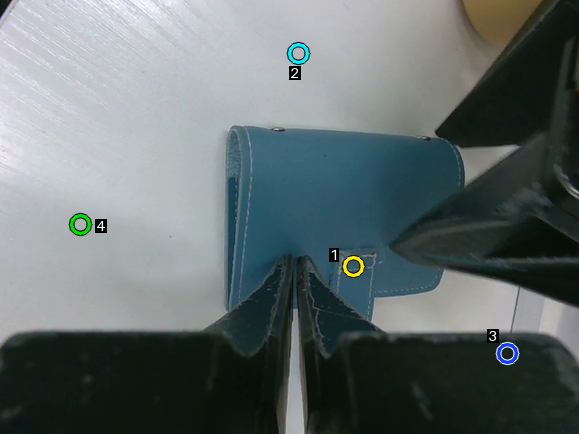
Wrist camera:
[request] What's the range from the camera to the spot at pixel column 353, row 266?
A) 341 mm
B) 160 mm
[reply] B
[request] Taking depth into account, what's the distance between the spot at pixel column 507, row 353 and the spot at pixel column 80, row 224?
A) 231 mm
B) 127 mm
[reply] B
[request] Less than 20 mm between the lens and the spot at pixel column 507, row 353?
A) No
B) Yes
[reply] A
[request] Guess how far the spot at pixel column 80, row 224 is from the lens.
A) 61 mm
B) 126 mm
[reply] B
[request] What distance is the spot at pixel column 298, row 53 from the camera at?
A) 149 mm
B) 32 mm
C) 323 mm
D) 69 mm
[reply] A
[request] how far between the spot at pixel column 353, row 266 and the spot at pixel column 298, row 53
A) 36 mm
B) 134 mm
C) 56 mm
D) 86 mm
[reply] D
